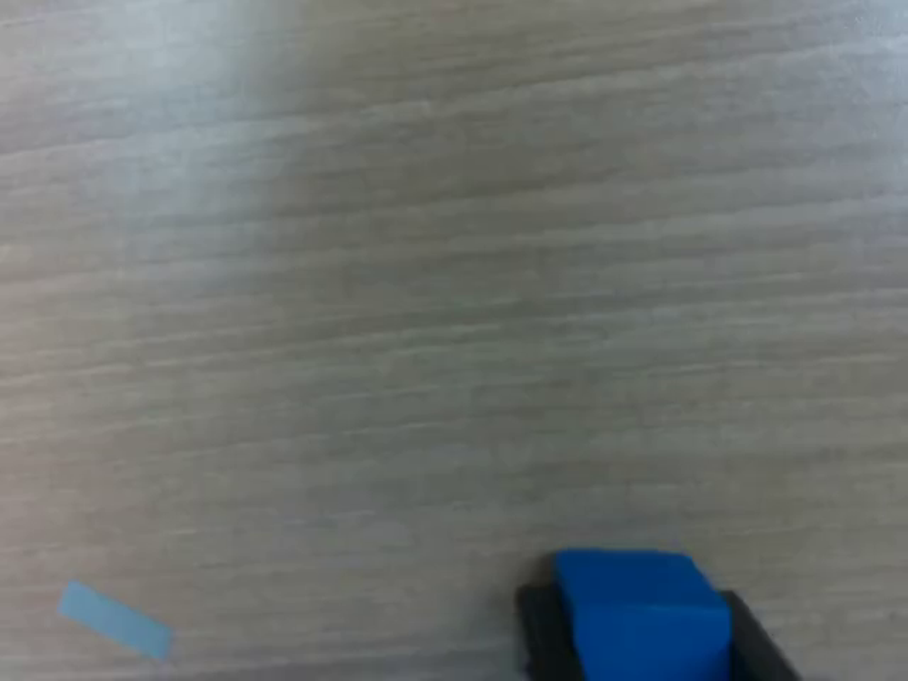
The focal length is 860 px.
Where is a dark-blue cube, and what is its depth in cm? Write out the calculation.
Location: (647, 616)
Edges: (568, 615), (729, 615)
Apparent size = 729 - 568 = 161 px
True size ≈ 2.5 cm
Distance from the camera = focal length × true size / apparent size = 860 × 2.5 / 161 = 13.4 cm
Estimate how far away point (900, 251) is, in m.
0.16
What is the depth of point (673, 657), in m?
0.14
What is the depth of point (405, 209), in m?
0.16
